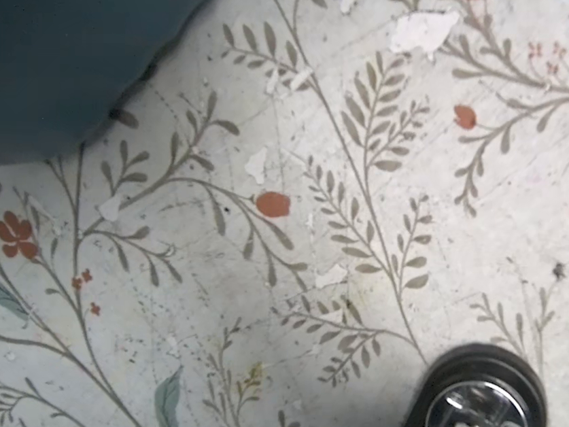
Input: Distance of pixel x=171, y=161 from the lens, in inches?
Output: 6.2 in
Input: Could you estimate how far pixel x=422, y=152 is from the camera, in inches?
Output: 4.8 in
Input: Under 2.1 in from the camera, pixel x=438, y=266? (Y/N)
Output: N
